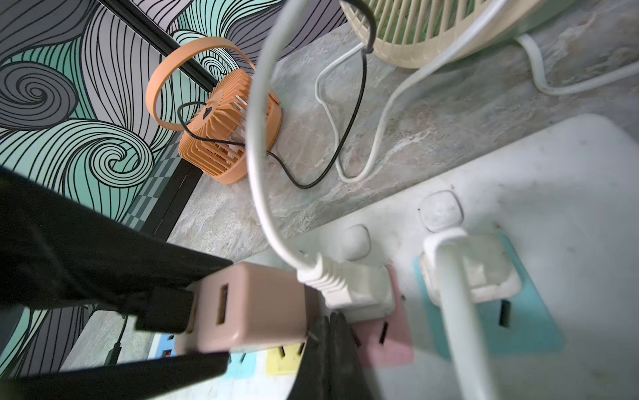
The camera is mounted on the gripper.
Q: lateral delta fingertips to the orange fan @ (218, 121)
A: left: 12.5 cm
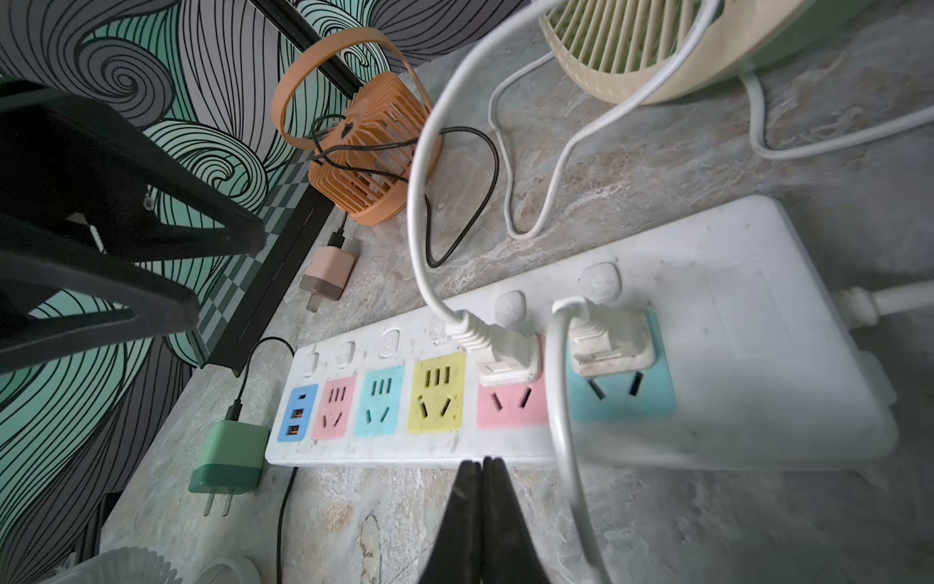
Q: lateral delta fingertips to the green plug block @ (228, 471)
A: left: 20.0 cm
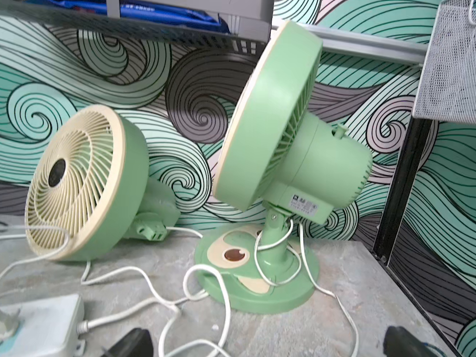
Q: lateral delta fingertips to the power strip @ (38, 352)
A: left: 22.3 cm
